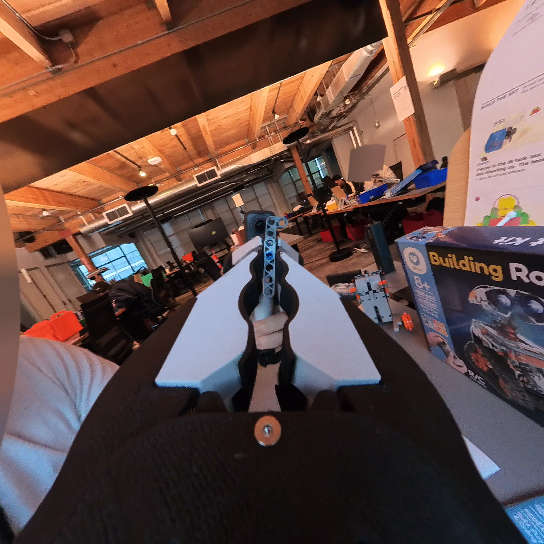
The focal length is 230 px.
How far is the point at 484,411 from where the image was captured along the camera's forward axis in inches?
11.78

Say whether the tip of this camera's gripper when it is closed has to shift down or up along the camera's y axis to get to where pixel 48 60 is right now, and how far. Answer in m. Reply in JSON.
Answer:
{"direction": "up", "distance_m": 2.010}

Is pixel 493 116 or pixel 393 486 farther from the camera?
pixel 493 116

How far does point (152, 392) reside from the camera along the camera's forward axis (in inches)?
2.42

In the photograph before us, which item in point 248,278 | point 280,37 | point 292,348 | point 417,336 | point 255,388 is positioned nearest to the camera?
point 292,348

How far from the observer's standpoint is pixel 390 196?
96.59 inches

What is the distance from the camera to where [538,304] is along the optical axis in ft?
0.671

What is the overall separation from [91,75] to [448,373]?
3.665 m

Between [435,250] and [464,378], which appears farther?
[464,378]

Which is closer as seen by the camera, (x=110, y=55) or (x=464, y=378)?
(x=464, y=378)

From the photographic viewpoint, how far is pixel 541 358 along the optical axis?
223 millimetres

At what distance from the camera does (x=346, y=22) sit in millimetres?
2604

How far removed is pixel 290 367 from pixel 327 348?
14 mm

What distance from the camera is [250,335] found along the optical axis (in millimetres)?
78

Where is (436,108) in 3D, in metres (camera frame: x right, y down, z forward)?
(3.573, -3.543, 4.959)

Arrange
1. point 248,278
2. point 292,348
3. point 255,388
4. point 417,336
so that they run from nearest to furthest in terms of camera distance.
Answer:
point 292,348 → point 248,278 → point 417,336 → point 255,388

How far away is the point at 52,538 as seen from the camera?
3.8 cm

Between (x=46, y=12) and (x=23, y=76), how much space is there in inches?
25.34

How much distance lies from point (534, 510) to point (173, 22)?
3771 mm

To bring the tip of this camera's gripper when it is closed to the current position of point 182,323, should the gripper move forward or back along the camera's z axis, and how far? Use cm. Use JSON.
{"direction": "back", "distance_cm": 7.1}

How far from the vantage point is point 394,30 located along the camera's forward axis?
105.94 inches

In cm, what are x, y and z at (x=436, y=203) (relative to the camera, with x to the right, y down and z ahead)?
(197.7, -82.9, 274.3)

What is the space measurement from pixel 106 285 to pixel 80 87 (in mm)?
2731

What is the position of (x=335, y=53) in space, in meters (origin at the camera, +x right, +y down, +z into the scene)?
(0.737, -2.543, 2.655)

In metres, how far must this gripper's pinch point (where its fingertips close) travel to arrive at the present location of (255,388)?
0.464

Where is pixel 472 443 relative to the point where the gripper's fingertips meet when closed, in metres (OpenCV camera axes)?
(0.242, 0.218, 0.120)

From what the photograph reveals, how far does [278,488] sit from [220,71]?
143.64 inches
